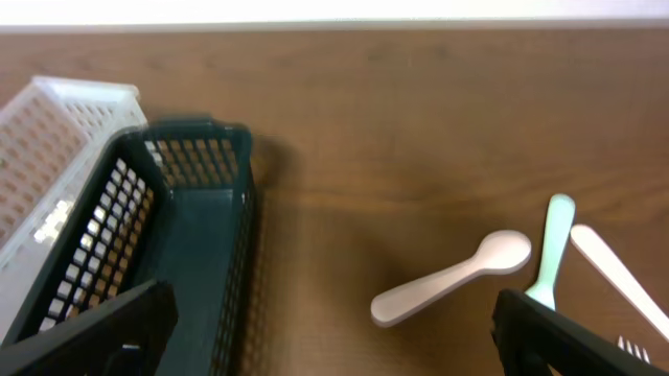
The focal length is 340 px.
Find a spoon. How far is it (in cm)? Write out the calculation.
Position in the image: (500, 257)
Endpoints: (371, 310), (529, 240)
Span in pixels = sqrt((529 - 371)**2 + (310 - 240)**2) = 173 px
Real span ~ 15.8 cm
Depth = focal length * real span / span in pixels = 340 * 15.8 / 173 = 31.1 cm
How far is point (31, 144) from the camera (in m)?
0.335
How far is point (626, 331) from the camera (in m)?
0.263
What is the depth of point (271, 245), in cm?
32.3
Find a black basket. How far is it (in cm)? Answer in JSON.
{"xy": [159, 226], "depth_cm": 33.7}
